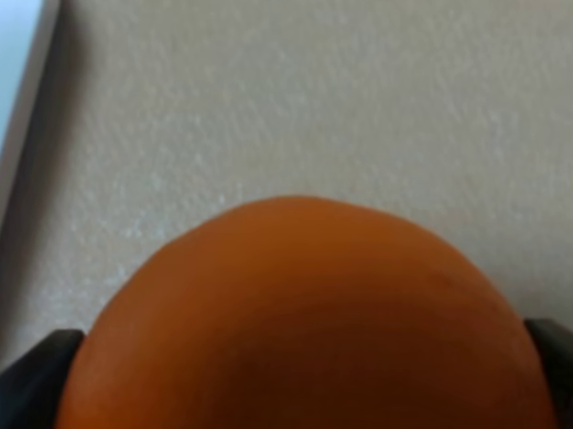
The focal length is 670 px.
From where the picture was taken, the point at (x=130, y=262) is about 151 mm away.
In this image, the depth of the point at (x=476, y=119) is roughly 148 mm.
Looking through the camera, the point at (x=436, y=134) is about 149 mm away.
Of the point at (x=561, y=309) and the point at (x=17, y=90), the more remote from the camera is the point at (x=561, y=309).
The point at (x=207, y=184) lies at roughly 148 mm from the camera.
The depth at the point at (x=15, y=185) is 144 mm.
A string stretched from the point at (x=17, y=90) to the point at (x=207, y=184) would measure 43 mm.
